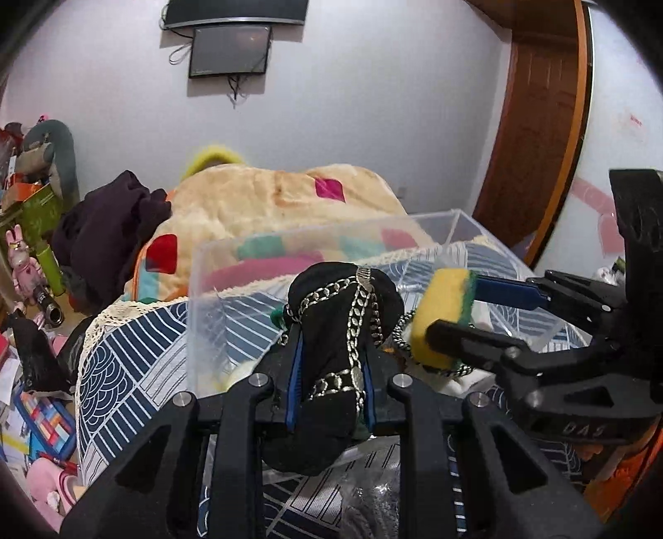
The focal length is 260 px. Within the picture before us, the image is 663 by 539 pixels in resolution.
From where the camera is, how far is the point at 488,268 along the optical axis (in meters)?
0.269

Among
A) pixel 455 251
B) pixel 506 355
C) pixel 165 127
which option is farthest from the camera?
pixel 165 127

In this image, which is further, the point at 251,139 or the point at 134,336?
the point at 251,139

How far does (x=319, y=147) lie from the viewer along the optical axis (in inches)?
55.49

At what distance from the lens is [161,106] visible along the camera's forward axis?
90.0 cm

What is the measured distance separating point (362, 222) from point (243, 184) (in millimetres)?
504

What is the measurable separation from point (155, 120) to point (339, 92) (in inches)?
41.10

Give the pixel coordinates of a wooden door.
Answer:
[534, 125]

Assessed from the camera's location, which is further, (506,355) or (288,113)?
(288,113)

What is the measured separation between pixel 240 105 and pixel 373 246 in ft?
4.267

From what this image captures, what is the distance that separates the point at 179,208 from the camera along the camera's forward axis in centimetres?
53.9

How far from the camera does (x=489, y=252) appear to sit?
213 millimetres

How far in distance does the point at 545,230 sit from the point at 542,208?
73.2 centimetres

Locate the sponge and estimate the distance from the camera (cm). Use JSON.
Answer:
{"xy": [445, 315], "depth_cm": 12.9}

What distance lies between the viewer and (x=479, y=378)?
0.442 ft

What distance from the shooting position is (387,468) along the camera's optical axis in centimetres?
12.6

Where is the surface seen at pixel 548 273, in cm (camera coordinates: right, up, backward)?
(16.0, -0.4, -13.8)

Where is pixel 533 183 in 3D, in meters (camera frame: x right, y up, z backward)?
(1.592, 0.672, -1.459)

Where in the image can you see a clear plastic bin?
[215, 265]

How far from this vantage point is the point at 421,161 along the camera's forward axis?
172.2 centimetres
